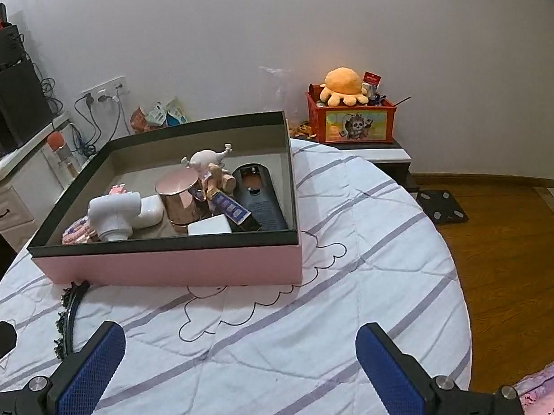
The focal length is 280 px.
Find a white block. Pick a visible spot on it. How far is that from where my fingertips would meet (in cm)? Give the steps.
Where the fingertips would meet: pixel (240, 323), depth: about 12.9 cm
White block: pixel (209, 225), depth: about 25.4 cm
Forward = object depth - fingertip depth = 25.4 - 12.9 = 12.5 cm
Right of the fingertips: about -2.8 cm
Down from the fingertips: about -5.6 cm
Straight-line distance = sqrt(forward^2 + right^2 + down^2) = sqrt(12.5^2 + (-2.8)^2 + (-5.6)^2) = 14.0 cm
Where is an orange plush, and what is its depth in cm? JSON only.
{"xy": [343, 83], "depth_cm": 83.5}
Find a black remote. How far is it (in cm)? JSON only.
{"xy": [260, 198], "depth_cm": 28.3}
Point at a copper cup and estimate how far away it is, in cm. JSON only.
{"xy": [181, 202], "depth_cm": 25.8}
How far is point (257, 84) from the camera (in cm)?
102.8
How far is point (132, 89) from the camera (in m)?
1.043
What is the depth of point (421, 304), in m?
0.183
